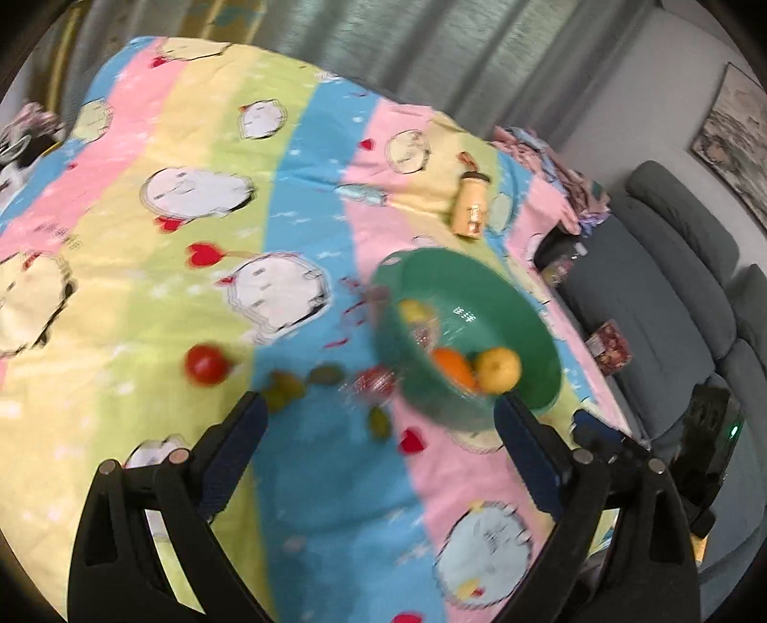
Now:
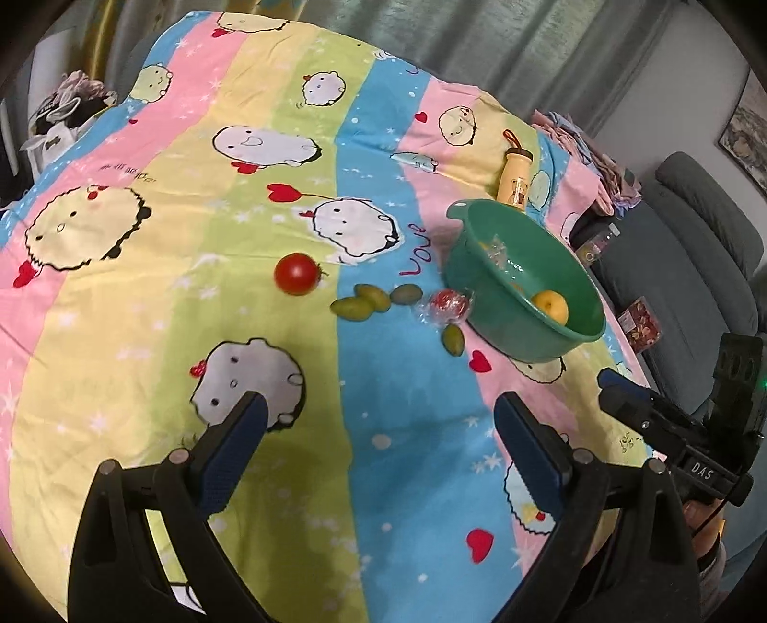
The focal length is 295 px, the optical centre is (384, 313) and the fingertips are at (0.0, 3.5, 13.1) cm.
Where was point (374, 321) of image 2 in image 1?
[290, 409]
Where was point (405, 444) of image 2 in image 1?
[323, 542]
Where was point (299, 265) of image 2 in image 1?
[205, 359]
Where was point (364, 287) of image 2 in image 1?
[276, 374]
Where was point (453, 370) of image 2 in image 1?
[377, 457]
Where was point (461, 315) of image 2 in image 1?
[389, 394]
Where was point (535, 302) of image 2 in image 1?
[477, 369]
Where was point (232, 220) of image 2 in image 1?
[148, 297]
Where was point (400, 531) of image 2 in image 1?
[321, 618]
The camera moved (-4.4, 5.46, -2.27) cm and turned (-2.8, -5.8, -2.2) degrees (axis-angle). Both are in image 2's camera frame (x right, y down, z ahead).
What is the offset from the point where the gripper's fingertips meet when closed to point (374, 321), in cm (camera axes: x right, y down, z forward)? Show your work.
Same point in image 1: (290, 409)
Lens distortion: too large to triangulate
Depth by eye ≈ 23.8 cm
Right of the camera = (x - centre x) × depth / focal length = (374 - 384) × 23.8 / 295 = -0.8 cm
Down from the camera = (y - centre y) × depth / focal length = (321 - 313) × 23.8 / 295 = 0.6 cm
From the fingertips = (right, down, depth) - fingertips = (-0.8, 0.6, 23.8) - (0.0, 3.5, 13.1) = (-0.8, -2.9, 10.7) cm
Would the fingertips close on that exact spot? no
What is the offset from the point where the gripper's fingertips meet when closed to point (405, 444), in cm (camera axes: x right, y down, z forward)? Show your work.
Same point in image 1: (323, 542)
Lens distortion: too large to triangulate
Depth by eye ≈ 17.7 cm
Right of the camera ≈ 1.4 cm
Down from the camera ≈ 8.5 cm
From the fingertips = (right, down, depth) - fingertips = (1.4, 8.5, 17.7) - (0.0, 3.5, 13.1) = (1.4, 5.0, 4.6) cm
Would the fingertips close on that exact spot? no
